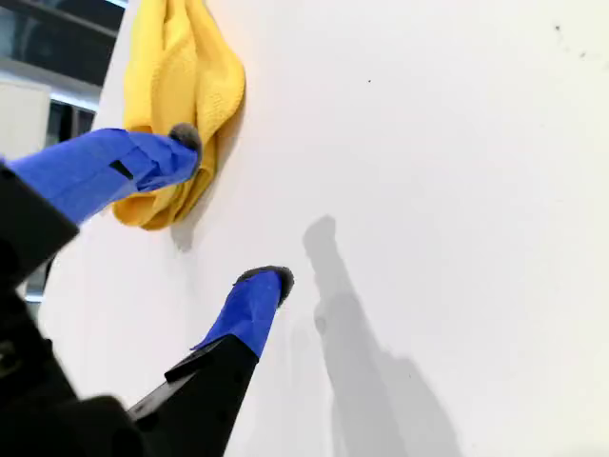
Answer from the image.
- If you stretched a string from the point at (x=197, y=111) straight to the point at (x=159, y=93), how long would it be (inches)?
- About 1in.
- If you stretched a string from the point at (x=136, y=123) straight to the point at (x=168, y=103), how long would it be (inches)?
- About 1in.
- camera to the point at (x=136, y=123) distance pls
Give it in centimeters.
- It's roughly 27cm from the lens.
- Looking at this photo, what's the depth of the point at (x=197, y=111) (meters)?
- The camera is 0.27m from the point at (x=197, y=111).
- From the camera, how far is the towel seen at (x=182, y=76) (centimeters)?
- 27cm.
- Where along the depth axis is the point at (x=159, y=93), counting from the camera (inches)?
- 10in from the camera.
